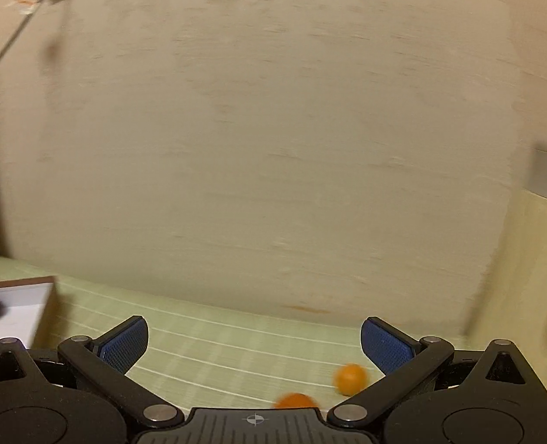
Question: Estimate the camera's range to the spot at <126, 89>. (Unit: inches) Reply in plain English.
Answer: Seen from the camera, the spot at <126, 89> lies at a depth of 15.3 in.

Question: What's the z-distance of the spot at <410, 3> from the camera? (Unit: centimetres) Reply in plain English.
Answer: The spot at <410, 3> is at a depth of 28.7 cm.

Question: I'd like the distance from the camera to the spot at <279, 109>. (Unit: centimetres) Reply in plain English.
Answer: In camera coordinates, the spot at <279, 109> has a depth of 36.1 cm.

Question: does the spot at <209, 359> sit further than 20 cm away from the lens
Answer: yes

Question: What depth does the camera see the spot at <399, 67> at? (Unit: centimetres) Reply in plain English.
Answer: The spot at <399, 67> appears at a camera distance of 31.6 cm.

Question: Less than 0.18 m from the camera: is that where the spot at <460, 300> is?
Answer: no

